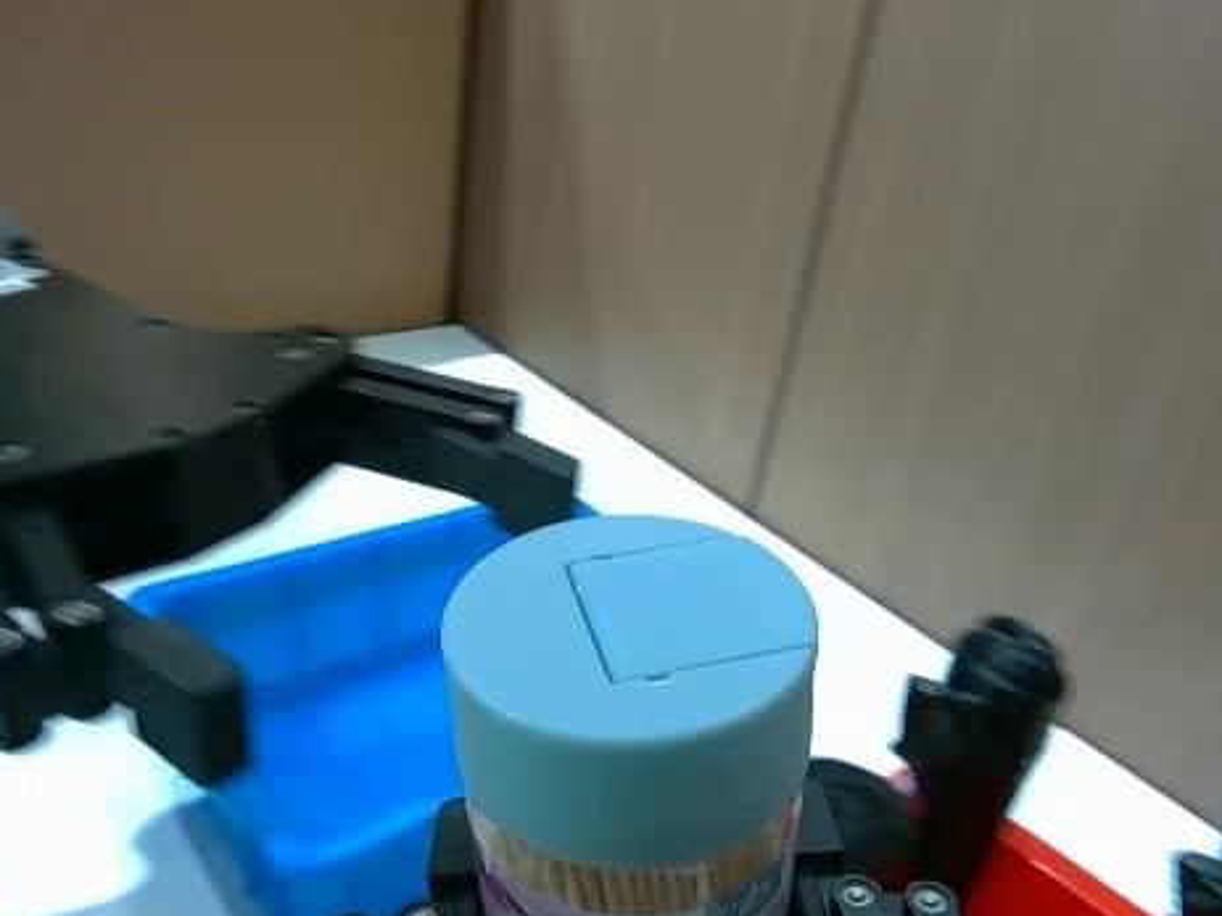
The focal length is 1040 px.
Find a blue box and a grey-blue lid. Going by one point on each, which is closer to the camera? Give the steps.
Blue box: pixel (328, 626), depth: about 50.7 cm
Grey-blue lid: pixel (626, 653), depth: about 12.1 cm
Comparison: 12.1 < 50.7
Answer: grey-blue lid
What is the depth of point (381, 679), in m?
0.523
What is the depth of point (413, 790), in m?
0.465
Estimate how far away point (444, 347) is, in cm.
90.4
